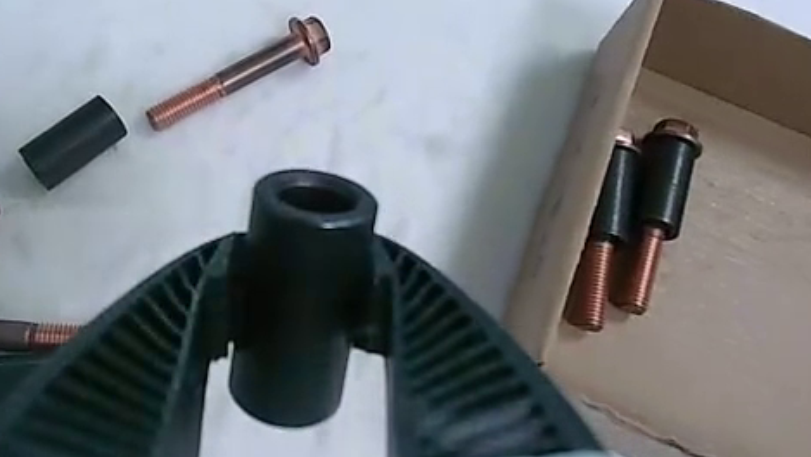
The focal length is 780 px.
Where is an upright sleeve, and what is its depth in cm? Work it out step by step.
Location: (306, 341)
Edges: (286, 426), (322, 172)
Apparent size = √((322 − 286)² + (426 − 172)²) = 257 px
True size ≈ 4.4 cm
Distance = focal length × true size / apparent size = 780 × 4.4 / 257 = 13.4 cm
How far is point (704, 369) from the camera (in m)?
0.280
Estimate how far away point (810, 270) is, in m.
0.301
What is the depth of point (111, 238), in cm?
28.0
